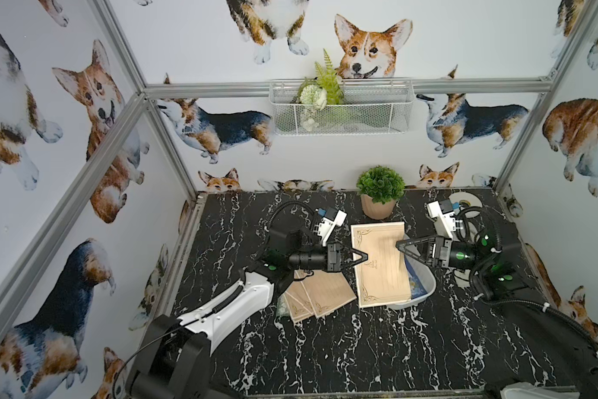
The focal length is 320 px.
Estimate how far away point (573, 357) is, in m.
0.460
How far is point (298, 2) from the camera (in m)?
0.796
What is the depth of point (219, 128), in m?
1.058
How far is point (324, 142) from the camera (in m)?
1.118
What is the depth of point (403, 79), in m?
0.950
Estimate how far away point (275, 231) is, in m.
0.630
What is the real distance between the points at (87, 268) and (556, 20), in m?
1.298
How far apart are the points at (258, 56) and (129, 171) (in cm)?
47.2
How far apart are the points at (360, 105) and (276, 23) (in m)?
0.302
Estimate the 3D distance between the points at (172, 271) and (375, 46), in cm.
93.7
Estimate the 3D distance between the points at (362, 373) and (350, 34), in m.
0.887
